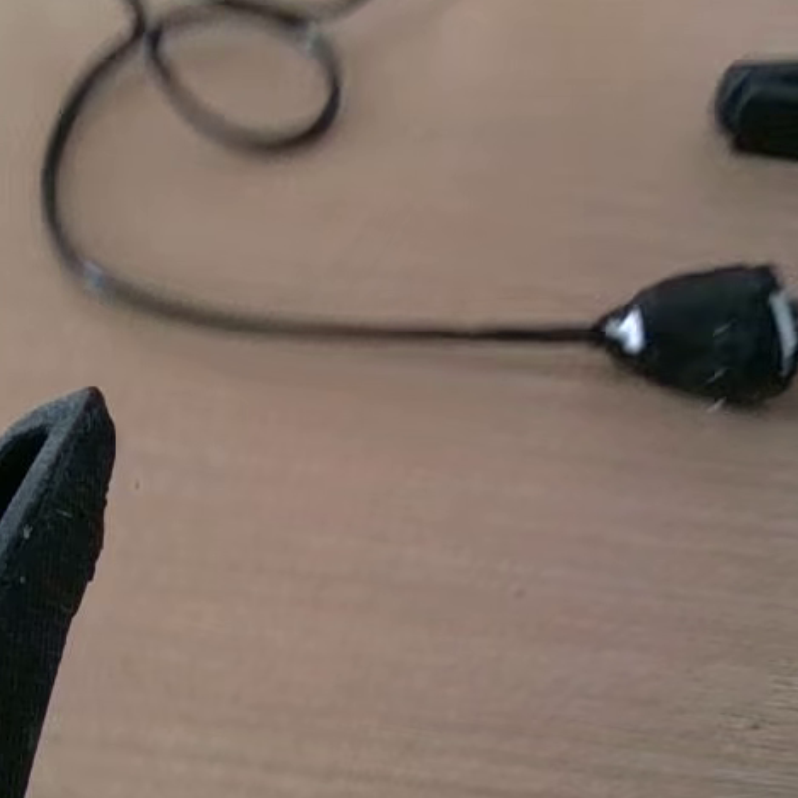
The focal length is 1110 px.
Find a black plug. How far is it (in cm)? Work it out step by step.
Location: (710, 329)
Edges: (647, 290), (796, 370)
Apparent size = √((796 − 647)² + (370 − 290)²) = 169 px
Actual size ≈ 3.8 cm
Depth = focal length × actual size ÷ apparent size = 1110 × 3.8 ÷ 169 = 25.0 cm
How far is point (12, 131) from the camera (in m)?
0.297
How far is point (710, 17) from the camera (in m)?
0.361
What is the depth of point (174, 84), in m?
0.312
